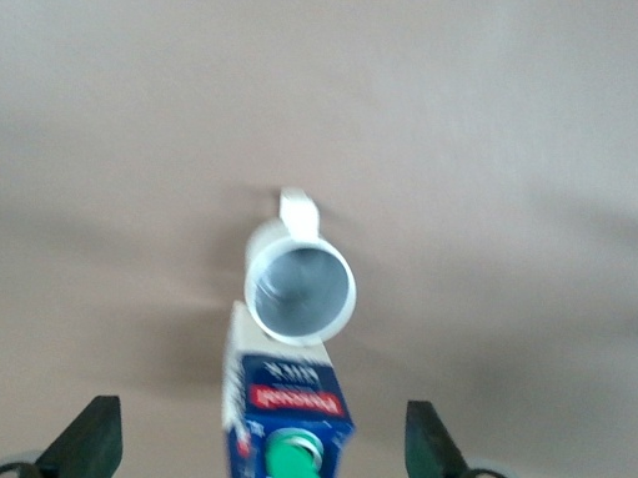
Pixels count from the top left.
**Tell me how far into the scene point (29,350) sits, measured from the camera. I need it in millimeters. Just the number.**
436

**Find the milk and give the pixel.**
(285,446)

